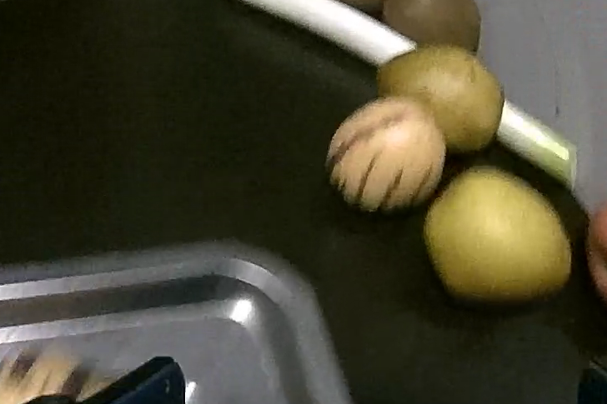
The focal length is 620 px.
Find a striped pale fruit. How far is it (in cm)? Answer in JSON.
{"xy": [31, 378], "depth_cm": 15.5}
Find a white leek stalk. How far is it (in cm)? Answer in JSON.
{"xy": [318, 16], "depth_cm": 35.6}
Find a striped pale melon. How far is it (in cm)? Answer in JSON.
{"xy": [387, 155], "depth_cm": 26.6}
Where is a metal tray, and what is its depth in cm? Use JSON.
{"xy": [285, 303], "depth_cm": 23.7}
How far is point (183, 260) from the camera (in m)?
0.234
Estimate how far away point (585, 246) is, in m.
0.330
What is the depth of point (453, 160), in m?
0.339
